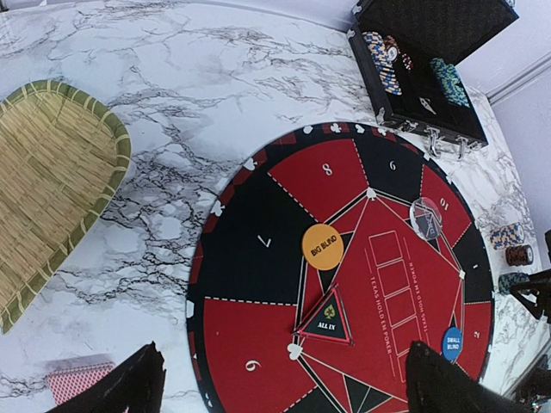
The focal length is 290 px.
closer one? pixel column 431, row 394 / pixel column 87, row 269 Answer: pixel column 431, row 394
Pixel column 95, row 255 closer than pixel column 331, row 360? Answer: yes
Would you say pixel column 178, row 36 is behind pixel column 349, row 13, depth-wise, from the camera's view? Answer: no
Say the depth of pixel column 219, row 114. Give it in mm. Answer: 302
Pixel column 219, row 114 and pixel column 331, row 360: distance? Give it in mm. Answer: 285
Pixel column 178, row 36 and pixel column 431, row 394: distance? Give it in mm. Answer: 416
